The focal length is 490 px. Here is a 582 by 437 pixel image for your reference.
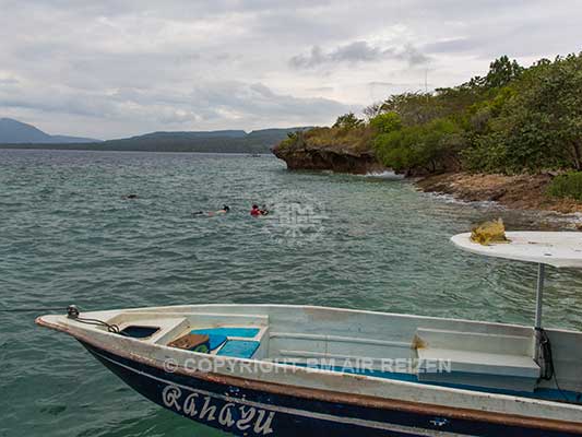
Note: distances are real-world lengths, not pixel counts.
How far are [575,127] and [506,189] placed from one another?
8793mm

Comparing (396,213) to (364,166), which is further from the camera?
(364,166)

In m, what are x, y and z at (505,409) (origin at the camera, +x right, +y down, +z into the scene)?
(2.16, 1.92, 4.93)

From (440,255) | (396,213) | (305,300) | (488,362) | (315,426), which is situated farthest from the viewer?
(396,213)

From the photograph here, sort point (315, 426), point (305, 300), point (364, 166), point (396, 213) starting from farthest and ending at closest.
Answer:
1. point (364, 166)
2. point (396, 213)
3. point (305, 300)
4. point (315, 426)

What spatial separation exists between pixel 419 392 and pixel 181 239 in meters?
16.7

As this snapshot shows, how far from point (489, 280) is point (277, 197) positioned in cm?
2767

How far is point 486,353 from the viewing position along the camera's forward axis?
23.7 feet

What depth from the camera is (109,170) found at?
261 feet

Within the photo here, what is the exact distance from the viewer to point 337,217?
27.1 metres

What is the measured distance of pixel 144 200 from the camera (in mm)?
36061

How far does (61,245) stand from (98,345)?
1406 cm

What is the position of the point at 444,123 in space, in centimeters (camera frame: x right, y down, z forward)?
(1787, -1096, 5675)

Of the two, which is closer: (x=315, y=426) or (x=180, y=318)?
(x=315, y=426)

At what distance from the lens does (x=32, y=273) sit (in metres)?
14.5

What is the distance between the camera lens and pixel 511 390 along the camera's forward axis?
6.85m

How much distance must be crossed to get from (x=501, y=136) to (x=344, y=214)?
11.3 meters

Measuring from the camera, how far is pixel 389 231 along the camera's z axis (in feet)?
73.6

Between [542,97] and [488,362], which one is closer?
[488,362]

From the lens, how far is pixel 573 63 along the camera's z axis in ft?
90.9

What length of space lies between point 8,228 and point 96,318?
18.0 meters

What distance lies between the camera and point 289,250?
1847 cm

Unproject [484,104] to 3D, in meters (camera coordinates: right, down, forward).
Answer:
(24.22, -14.30, 61.24)
